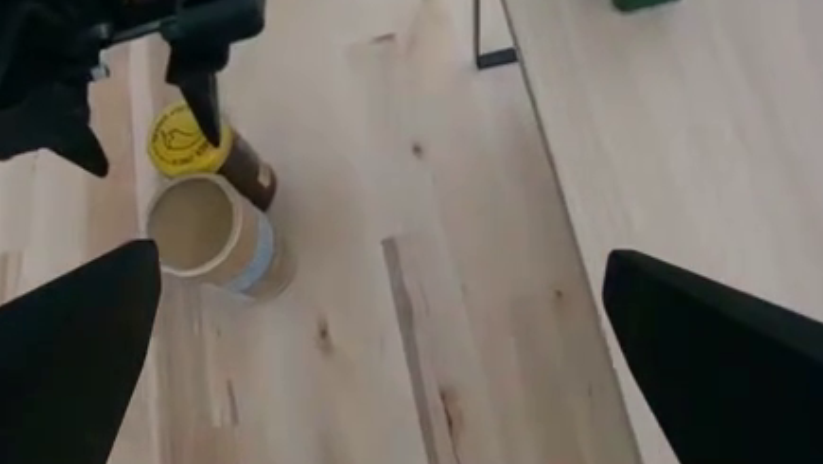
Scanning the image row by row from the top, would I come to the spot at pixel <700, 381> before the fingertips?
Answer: no
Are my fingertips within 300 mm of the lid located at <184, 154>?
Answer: yes
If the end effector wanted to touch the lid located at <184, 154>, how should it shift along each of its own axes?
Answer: left: 93 mm, down: 59 mm, forward: 236 mm
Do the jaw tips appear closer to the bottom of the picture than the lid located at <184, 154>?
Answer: yes
